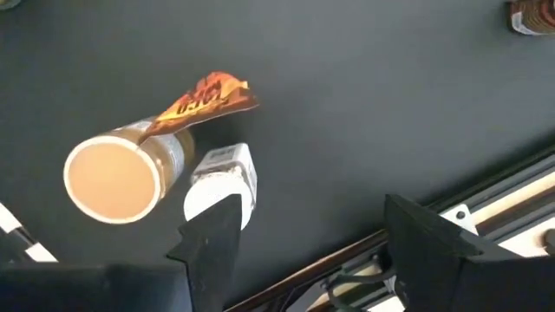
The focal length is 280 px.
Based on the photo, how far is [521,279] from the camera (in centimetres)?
4.8

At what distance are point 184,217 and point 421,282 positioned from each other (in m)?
0.26

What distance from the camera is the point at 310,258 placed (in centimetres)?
31.5

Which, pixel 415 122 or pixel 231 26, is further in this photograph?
pixel 415 122

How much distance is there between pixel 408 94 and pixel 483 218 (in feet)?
0.52

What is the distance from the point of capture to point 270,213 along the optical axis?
298mm

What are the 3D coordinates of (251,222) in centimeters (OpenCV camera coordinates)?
(-2.9, 6.9, 30.0)

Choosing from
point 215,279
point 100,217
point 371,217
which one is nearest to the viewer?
point 215,279

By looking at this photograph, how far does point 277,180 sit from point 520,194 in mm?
256

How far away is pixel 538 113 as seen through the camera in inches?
11.29

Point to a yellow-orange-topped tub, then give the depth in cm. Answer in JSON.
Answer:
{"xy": [114, 180], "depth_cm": 16.6}

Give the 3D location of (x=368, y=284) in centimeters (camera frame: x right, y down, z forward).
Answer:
(9.9, 13.9, 30.6)

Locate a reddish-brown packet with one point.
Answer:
[205, 99]

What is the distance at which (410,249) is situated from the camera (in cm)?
8.1

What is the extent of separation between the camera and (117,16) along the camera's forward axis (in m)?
0.24

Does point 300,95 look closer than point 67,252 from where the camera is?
Yes

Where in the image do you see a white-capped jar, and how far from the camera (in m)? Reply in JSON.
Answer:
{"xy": [222, 180], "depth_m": 0.184}

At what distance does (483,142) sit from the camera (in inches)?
11.47

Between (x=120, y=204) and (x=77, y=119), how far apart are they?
5.85 inches

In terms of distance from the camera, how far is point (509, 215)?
296 mm
